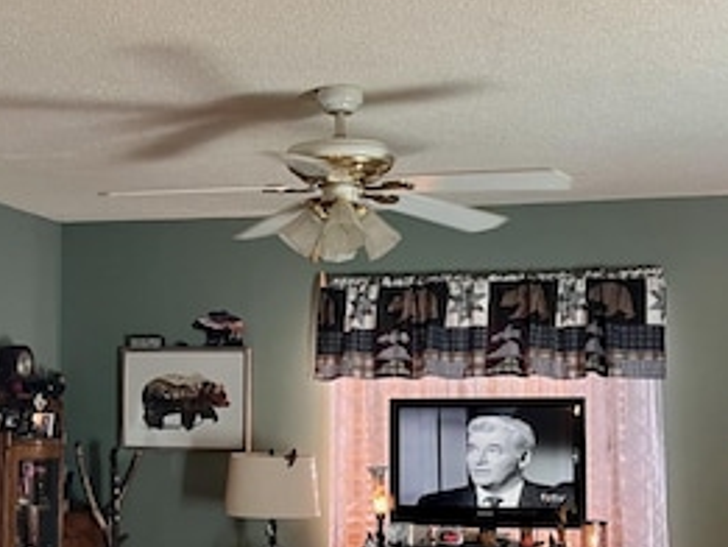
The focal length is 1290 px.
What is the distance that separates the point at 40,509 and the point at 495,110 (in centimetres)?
283

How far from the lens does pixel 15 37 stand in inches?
131

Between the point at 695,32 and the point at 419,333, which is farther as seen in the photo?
the point at 419,333

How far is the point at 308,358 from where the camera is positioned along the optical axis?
6046 millimetres

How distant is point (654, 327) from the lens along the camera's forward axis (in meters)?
5.59

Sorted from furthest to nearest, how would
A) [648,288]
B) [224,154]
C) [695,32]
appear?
[648,288]
[224,154]
[695,32]

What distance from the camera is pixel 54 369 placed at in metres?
6.35

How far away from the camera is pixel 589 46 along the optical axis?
343cm

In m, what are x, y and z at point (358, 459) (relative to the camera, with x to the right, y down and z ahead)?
(-0.03, 0.85, 5.86)

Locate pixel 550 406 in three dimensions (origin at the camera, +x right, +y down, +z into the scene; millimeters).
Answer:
(808, 577, 5599)

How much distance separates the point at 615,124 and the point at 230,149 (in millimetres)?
1344

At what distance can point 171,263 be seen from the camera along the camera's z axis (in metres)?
6.30

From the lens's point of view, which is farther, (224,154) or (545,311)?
(545,311)

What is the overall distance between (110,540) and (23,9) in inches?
140

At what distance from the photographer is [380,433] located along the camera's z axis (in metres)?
5.85

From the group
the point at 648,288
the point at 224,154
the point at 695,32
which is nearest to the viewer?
the point at 695,32

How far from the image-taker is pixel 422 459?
571 cm

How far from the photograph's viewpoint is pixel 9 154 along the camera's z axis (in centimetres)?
482

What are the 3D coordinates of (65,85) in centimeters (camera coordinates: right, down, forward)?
(-87, -54, 379)

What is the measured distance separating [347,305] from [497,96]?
2.19 metres

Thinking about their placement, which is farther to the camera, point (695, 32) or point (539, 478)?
point (539, 478)

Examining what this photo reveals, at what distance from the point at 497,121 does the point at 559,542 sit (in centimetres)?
211

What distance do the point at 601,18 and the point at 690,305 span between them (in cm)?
268
